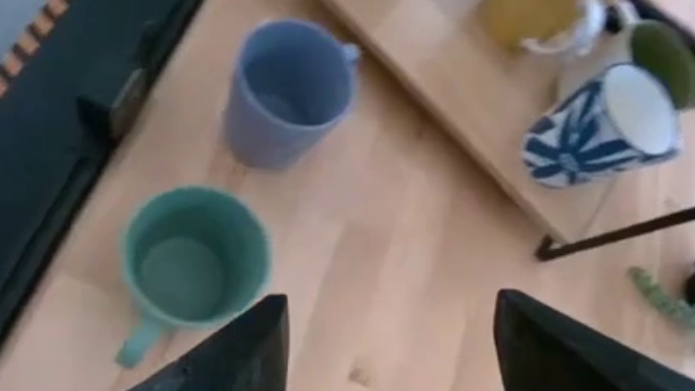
What's the distance between the surface at [311, 131] and the surface at [638, 249]? Reply in plain English.
It's about 43.1 centimetres.
Range to the surface at [177, 314]? Reply in plain English.
Depth: 38.1 centimetres.
Compare the depth of the surface at [213, 49] and the surface at [638, 249]. Which is farther? Reply in plain English.
The surface at [638, 249], it's more distant.
please estimate depth for the surface at [445, 380]
Reply in plain English.
Roughly 45.3 centimetres.
